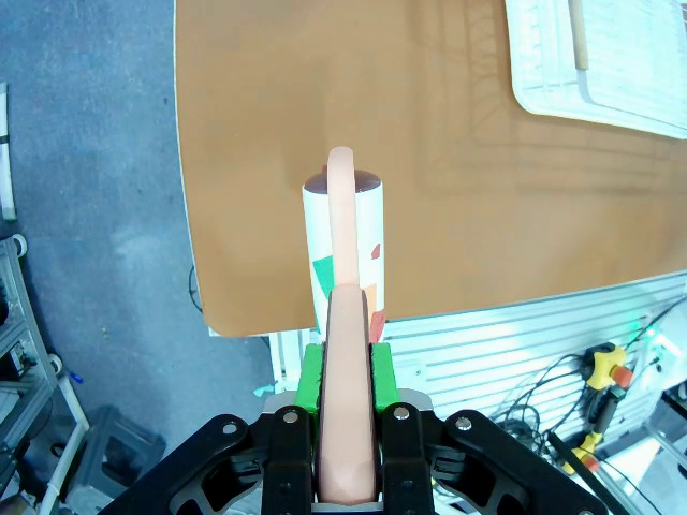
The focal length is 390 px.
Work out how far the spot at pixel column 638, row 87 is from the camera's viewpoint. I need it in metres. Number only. 0.422
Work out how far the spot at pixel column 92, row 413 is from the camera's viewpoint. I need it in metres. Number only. 1.325
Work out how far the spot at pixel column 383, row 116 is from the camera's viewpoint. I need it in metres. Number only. 0.394
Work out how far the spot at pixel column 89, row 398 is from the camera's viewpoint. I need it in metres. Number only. 1.302
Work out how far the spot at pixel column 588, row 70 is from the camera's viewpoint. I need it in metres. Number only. 0.405
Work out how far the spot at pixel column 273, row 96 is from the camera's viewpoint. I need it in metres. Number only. 0.369
